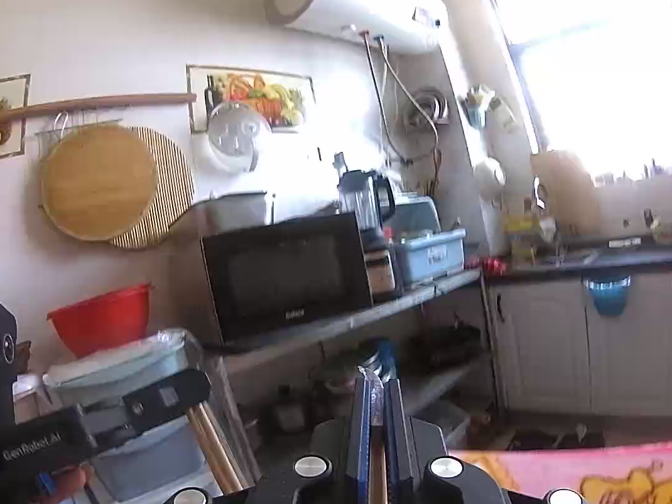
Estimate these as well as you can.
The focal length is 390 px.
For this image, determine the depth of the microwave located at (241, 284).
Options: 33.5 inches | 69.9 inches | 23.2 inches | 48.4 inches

33.5 inches

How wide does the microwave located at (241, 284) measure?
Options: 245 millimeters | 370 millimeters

245 millimeters

